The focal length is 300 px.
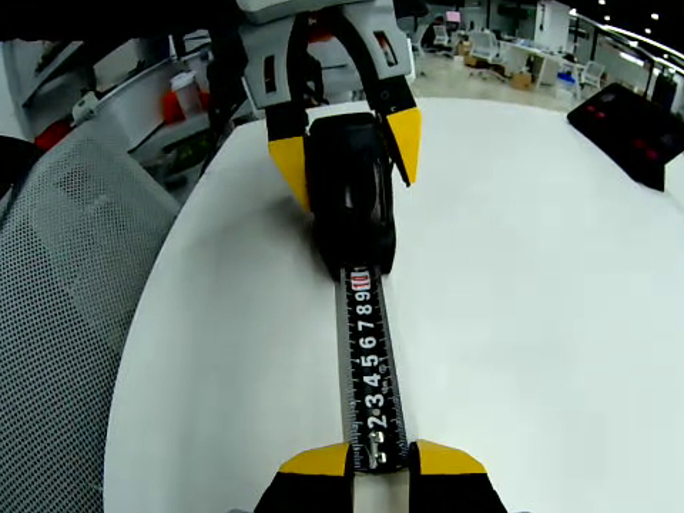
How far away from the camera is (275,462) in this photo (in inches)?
4.50

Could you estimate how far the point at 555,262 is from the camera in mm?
171

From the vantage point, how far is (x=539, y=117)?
0.398 m

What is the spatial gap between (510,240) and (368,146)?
0.122m

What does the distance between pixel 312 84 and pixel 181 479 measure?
112.0 cm

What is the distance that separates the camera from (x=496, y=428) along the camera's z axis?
108mm

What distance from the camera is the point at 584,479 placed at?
0.250 ft

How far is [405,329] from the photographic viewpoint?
0.512ft

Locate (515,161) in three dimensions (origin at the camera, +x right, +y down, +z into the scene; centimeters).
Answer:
(18.6, -11.2, 28.4)

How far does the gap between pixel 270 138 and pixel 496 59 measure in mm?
4799

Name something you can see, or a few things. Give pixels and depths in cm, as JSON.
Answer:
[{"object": "case", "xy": [354, 188], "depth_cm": 16.4}]

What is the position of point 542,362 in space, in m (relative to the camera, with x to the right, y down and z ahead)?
(0.103, 0.053, 0.124)

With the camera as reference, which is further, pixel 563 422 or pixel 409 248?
pixel 409 248

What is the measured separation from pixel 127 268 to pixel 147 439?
6.85 inches

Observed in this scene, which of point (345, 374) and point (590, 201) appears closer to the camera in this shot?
point (345, 374)

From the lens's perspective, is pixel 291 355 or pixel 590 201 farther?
pixel 590 201

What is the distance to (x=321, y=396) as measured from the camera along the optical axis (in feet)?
0.441

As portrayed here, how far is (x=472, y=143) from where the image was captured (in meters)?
0.323
